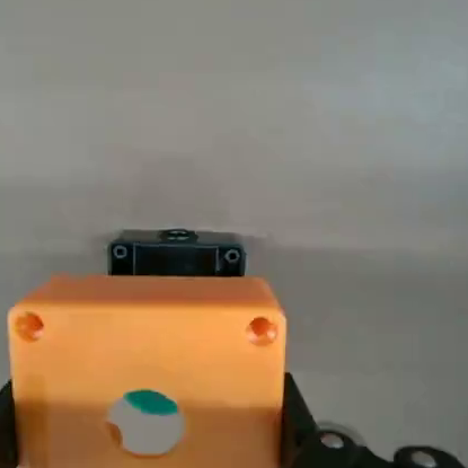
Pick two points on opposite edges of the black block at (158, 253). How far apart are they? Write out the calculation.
Actual size: about 7.0 cm
Endpoints: (107, 253), (245, 253)
Size in the image = 245 - 107 = 138 px
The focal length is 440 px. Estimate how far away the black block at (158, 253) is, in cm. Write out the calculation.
Distance = focal length * actual size / size in the image = 440 * 7.0 / 138 = 22.3 cm
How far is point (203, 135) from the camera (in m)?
0.239
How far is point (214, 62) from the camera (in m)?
0.232
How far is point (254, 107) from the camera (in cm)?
23.5
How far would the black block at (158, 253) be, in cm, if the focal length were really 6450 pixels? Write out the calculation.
Distance = focal length * actual size / size in the image = 6450 * 7.0 / 138 = 327.2 cm
